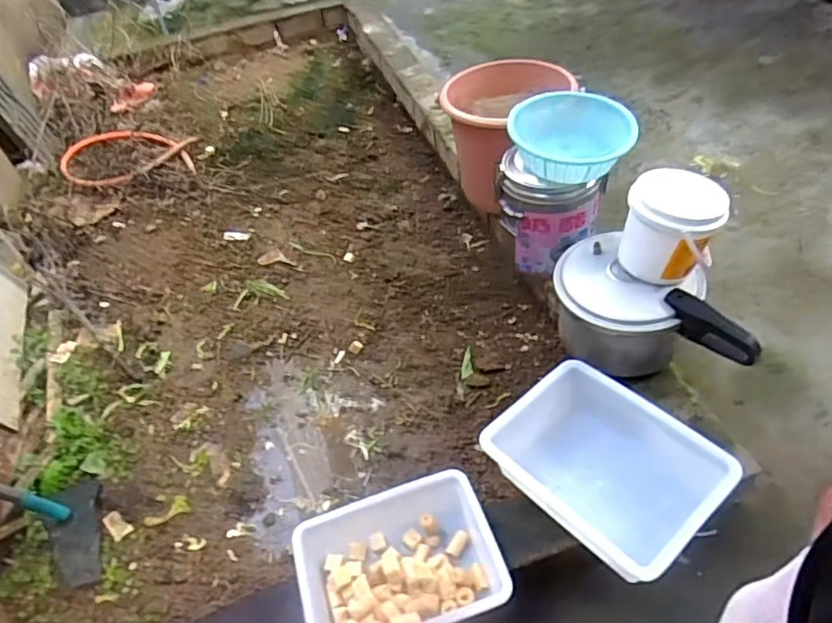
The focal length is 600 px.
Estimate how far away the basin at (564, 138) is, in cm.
134.8
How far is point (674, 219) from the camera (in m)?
1.078
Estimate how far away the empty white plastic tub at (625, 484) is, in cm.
109.5
